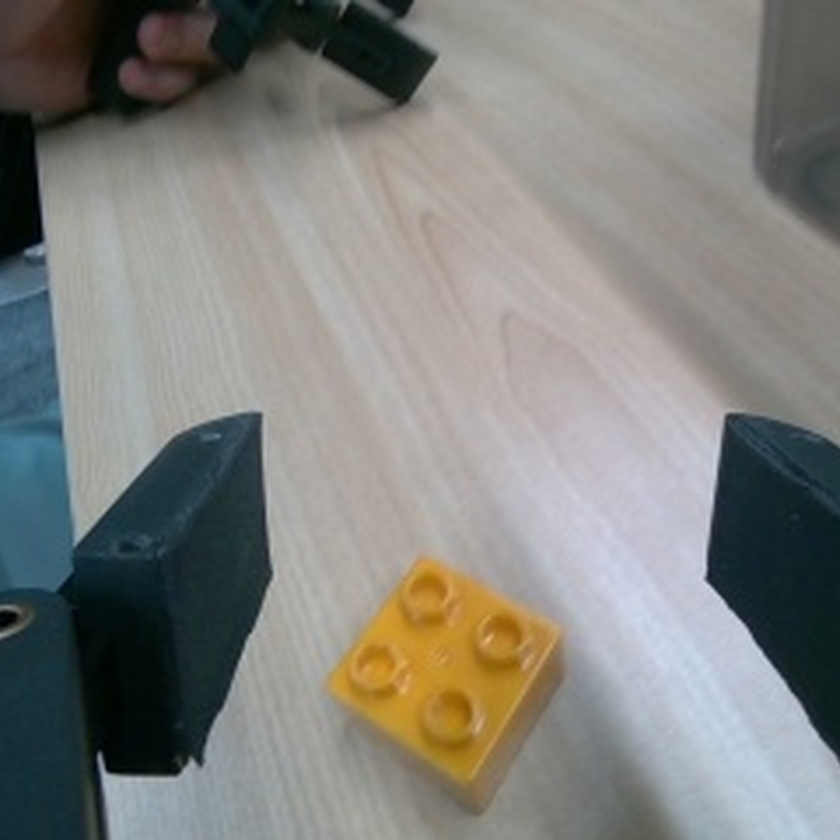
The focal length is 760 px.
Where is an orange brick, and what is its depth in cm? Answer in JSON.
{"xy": [446, 677], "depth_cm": 13.3}
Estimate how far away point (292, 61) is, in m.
0.35
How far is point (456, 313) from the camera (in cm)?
22.1
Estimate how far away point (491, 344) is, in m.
0.21
